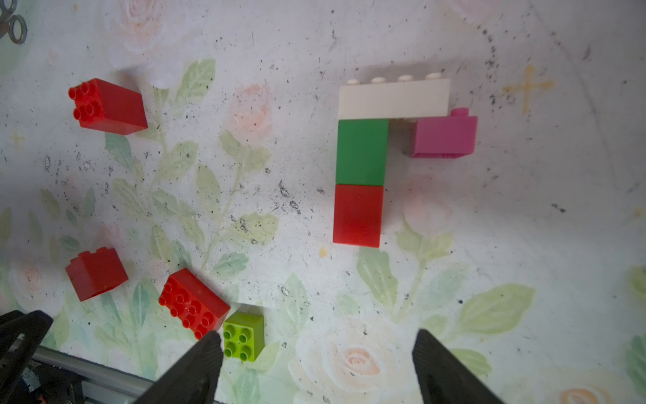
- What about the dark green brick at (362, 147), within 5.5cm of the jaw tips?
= no
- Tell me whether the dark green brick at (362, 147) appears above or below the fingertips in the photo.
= above
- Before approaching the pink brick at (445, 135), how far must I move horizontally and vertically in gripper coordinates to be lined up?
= right 7.3cm, then up 6.6cm
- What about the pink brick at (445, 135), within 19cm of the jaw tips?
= yes
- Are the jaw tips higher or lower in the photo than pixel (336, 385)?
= higher
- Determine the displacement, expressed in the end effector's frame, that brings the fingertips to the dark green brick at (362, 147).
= right 2.8cm, then up 5.7cm, then forward 8.4cm
